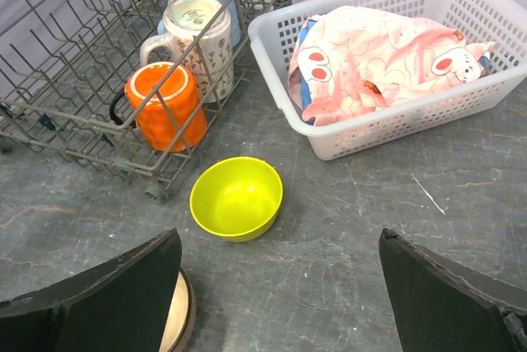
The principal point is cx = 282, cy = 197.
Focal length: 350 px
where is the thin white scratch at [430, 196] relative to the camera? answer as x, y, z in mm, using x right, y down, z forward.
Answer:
[188, -1, 448]
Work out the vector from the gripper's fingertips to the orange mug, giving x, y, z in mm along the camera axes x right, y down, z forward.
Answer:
[-121, -140, 271]
